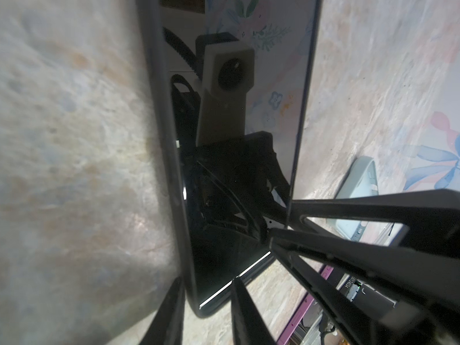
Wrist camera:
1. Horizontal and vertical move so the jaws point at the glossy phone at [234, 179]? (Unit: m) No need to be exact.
right by 0.01 and up by 0.05
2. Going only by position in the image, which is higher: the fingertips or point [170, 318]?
the fingertips
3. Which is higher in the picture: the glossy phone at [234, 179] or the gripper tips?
the glossy phone at [234, 179]
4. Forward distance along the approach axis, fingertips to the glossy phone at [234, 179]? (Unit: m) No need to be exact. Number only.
0.02
